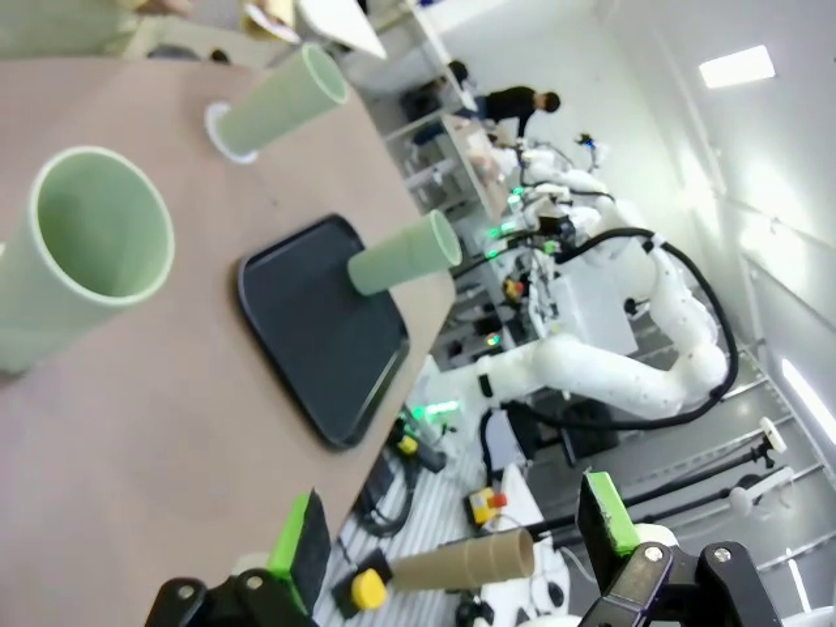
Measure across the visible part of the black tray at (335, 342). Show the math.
True size ≈ 25.8 cm
Edges: (282, 241), (374, 410)
Size in the image = √((374 − 282)² + (410 − 241)²) = 192 px
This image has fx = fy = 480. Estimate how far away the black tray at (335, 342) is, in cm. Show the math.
Distance = focal length × true size ÷ size in the image = 480 × 25.8 ÷ 192 = 64.5 cm
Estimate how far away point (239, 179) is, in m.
0.56
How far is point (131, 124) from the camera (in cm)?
41.1
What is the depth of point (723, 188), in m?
3.26
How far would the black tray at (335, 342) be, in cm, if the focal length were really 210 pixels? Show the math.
Distance = focal length × true size ÷ size in the image = 210 × 25.8 ÷ 192 = 28.2 cm
